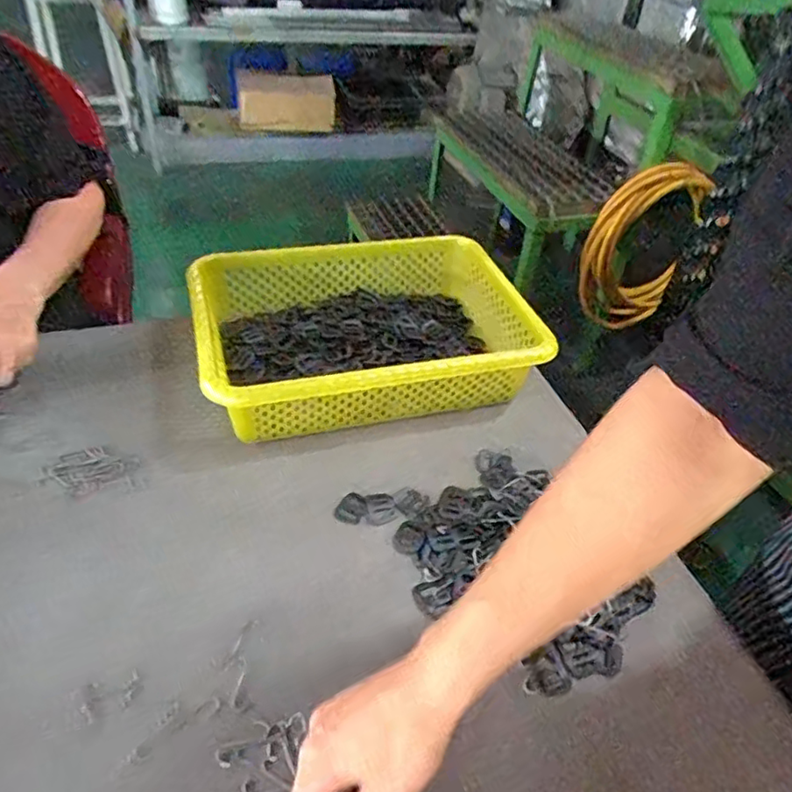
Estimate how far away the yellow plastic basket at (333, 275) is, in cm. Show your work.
Opposite edges: (197, 376), (553, 333)
Physical size ≈ 39.9 cm
Size in pixels = √((553 − 197)² + (376 − 333)²) = 359 px
Focal length ≈ 610 px
Distance = focal length × physical size / size in pixels = 610 × 39.9 / 359 = 67.8 cm
